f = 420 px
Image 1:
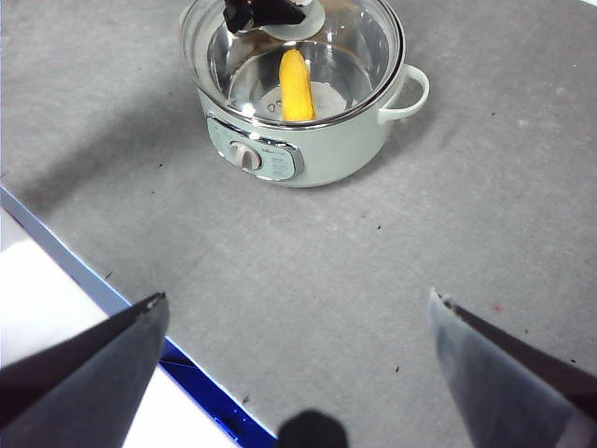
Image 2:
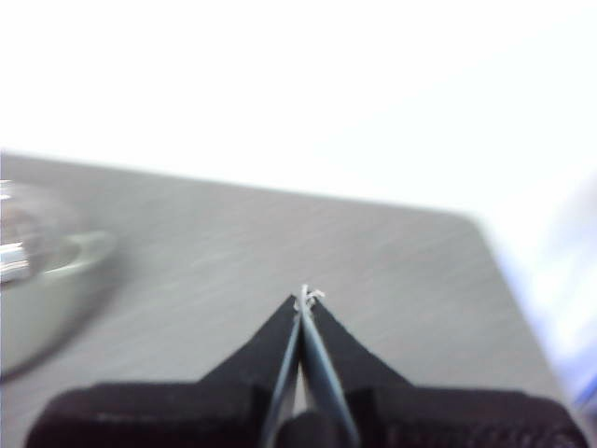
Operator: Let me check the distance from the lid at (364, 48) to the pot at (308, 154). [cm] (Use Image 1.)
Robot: Approx. 17.1 cm.
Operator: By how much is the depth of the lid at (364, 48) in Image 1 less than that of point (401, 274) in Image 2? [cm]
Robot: 20.6 cm.
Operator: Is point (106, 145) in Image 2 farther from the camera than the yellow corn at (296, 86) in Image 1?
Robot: Yes.
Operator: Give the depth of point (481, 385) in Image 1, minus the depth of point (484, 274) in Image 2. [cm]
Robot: -65.6 cm.
